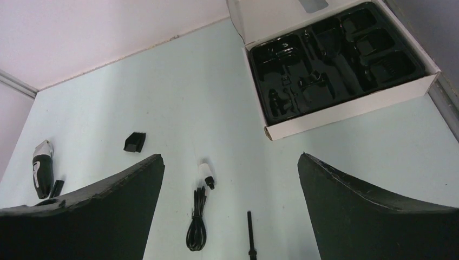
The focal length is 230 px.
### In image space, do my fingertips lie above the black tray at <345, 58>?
No.

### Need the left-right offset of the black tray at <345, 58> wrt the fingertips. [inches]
8.0 inches right.

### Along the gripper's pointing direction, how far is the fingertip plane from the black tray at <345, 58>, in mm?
280 millimetres.

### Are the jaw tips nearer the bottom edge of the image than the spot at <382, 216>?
No.

